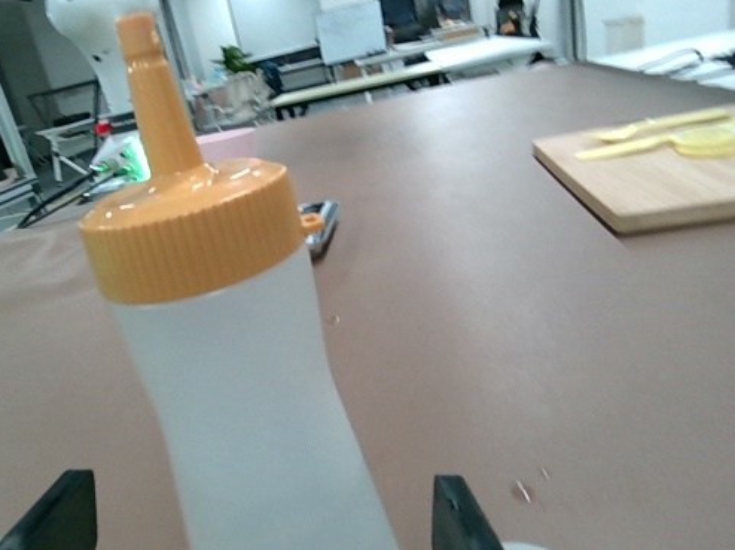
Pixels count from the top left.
Operator: What is the current distance between the fingertips and the bottle seen at x=200, y=257?
a. 5 cm
b. 12 cm
c. 8 cm
d. 3 cm
Robot: c.
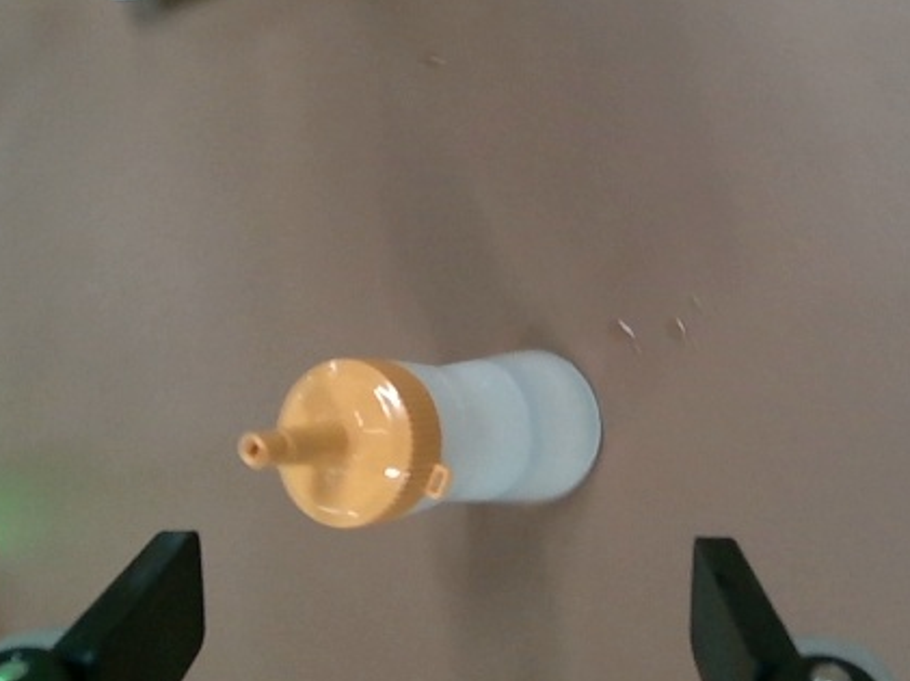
Operator: What is the current distance between the fingertips and the bottle seen at x=377, y=439?
a. 5 cm
b. 1 cm
c. 10 cm
d. 3 cm
Robot: c.
